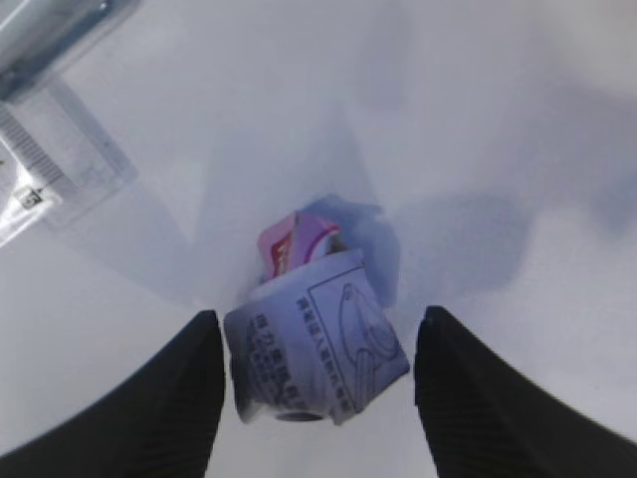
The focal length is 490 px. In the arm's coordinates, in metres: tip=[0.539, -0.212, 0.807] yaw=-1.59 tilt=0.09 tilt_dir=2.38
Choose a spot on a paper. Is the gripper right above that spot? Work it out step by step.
Paper: pixel (317, 351)
Where the gripper would land: (315, 322)
Gap right in the image ~ 0.001 m
Gap up in the image ~ 0.007 m (measured in the arm's xy plane; from this camera angle, the point appears below the landing spot)
Image right, in the arm's axes = (cos(yaw), sin(yaw)) = (cos(-1.59), sin(-1.59)) = (-0.019, -1.000)
Image up, in the arm's axes = (-sin(yaw), cos(yaw)) = (1.000, -0.019)
Move = gap right * image right + gap up * image up = 0.001 * (-0.019, -1.000) + 0.007 * (1.000, -0.019) = (0.007, -0.001) m
Target = tip + move = (0.539, -0.212) + (0.007, -0.001) = (0.546, -0.213) m
Distance to move = sqrt(0.007**2 + (-0.001)**2) = 0.007 m
Lined up (within 0.02 m)? 0.007 < 0.02, so yes
